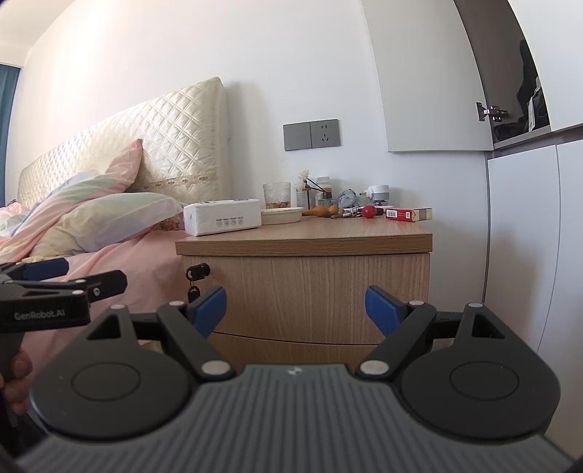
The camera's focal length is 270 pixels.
What depth does the camera see the white wardrobe at pixel x=524, y=237 at? (in cm) No need to be exact. Digits only.
Answer: 48
The shallow dish at pixel x=282, y=215 vs the white tissue pack at pixel x=223, y=217: is the first one farther from the camera?
Answer: yes
If I'm looking through this camera, how far away is pixel x=493, y=325? (in cm) No need to be exact. Digits only.
Answer: 7
What's the distance from my viewpoint to the wooden nightstand at pixel x=302, y=237? (in cm) No need to be exact. Digits only.
Answer: 39
Kindly provide the distance between the red ball at pixel x=369, y=211 and the white tissue pack at pixel x=223, y=217. (in cm) No need to be exact. Digits only.
Answer: 30
